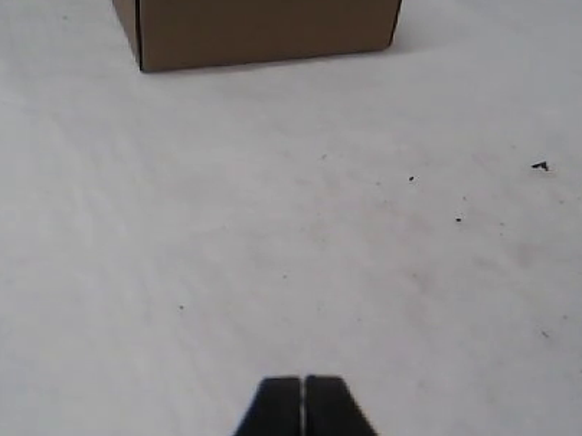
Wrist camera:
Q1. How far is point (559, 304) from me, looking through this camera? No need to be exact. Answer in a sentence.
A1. The range from the camera to point (559, 304) is 28 centimeters.

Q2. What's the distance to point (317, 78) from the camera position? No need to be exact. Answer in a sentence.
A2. Judging by eye, point (317, 78) is 39 centimeters from the camera.

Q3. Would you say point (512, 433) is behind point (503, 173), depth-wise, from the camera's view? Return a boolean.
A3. False

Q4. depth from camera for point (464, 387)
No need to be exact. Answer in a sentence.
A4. The picture puts point (464, 387) at a depth of 25 centimeters.

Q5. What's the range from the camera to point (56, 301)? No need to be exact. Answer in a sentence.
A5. The camera is separated from point (56, 301) by 26 centimeters.

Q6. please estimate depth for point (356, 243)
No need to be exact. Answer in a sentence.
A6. The depth of point (356, 243) is 30 centimeters.

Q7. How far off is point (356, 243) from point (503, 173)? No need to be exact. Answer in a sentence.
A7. As the crow flies, point (503, 173) to point (356, 243) is 10 centimeters.

